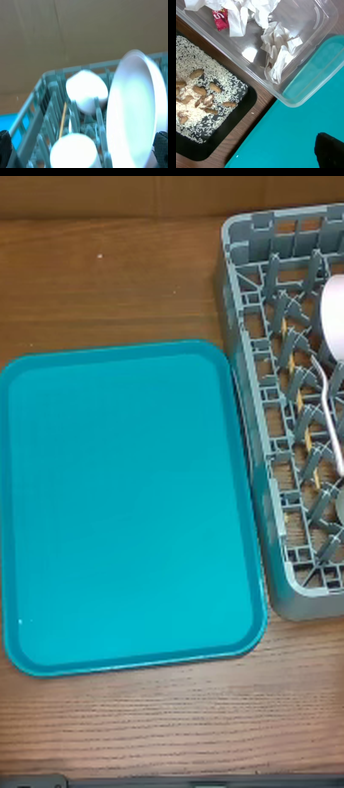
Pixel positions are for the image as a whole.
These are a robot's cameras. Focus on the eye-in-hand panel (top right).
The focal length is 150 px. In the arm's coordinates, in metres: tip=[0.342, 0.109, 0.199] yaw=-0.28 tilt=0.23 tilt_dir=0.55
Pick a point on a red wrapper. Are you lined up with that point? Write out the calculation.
Red wrapper: at (220, 19)
Going straight down, the gripper lands at: (226, 71)
Gap right in the picture ≈ -0.010 m
Gap up in the picture ≈ 0.088 m
Picture right, in the arm's axes = (cos(yaw), sin(yaw)) = (cos(-0.28), sin(-0.28)) = (0.961, -0.276)
Picture up, in the arm's axes = (-sin(yaw), cos(yaw)) = (0.276, 0.961)
Move = gap right × picture right + gap up × picture up = -0.010 × (0.961, -0.276) + 0.088 × (0.276, 0.961) = (0.015, 0.087) m
Goal = tip + move = (0.342, 0.109) + (0.015, 0.087) = (0.357, 0.196) m
Length of the move = √(0.015² + 0.087²) = 0.088 m
Lined up (within 0.02 m)? 0.088 ≥ 0.02, so no
